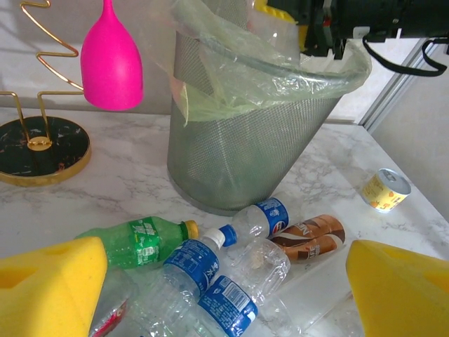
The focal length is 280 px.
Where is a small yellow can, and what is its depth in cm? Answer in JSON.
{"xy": [387, 189], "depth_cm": 55.6}
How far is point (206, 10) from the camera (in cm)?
26.4
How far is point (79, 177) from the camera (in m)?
0.455
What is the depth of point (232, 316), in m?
0.308
